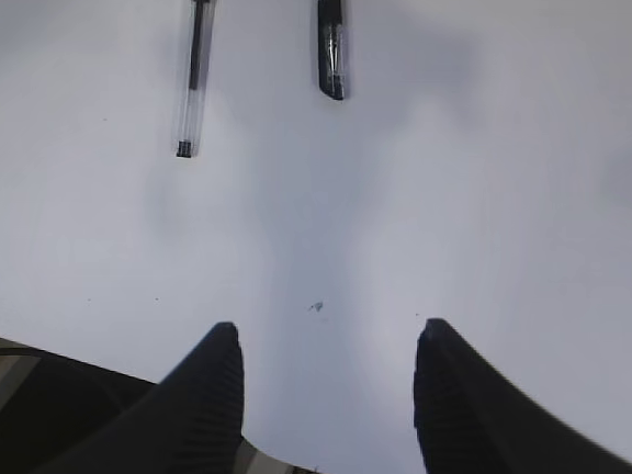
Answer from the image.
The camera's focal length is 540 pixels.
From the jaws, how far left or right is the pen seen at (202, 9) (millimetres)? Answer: 61 millimetres left
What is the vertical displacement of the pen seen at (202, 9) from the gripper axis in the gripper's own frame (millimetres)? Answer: 58 millimetres up
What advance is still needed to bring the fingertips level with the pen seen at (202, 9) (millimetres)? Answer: 211 millimetres
